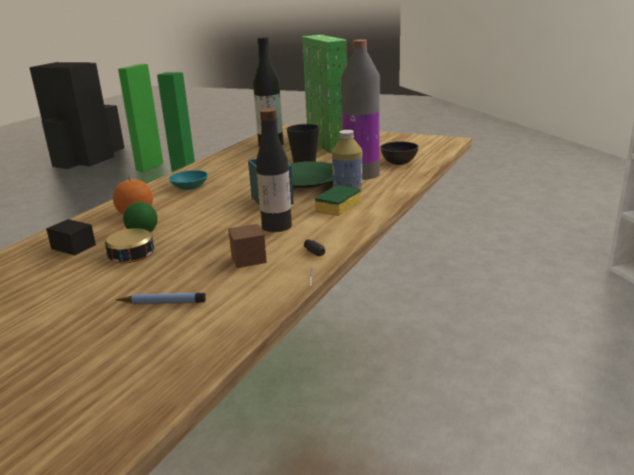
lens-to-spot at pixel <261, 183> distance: 109.9 cm
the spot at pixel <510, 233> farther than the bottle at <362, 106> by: 139.2 cm
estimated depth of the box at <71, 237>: 105.9 cm
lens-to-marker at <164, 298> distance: 89.0 cm
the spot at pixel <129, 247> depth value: 102.1 cm
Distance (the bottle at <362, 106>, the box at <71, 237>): 68.0 cm
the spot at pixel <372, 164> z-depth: 138.3 cm
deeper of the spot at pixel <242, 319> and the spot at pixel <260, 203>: the spot at pixel <260, 203>
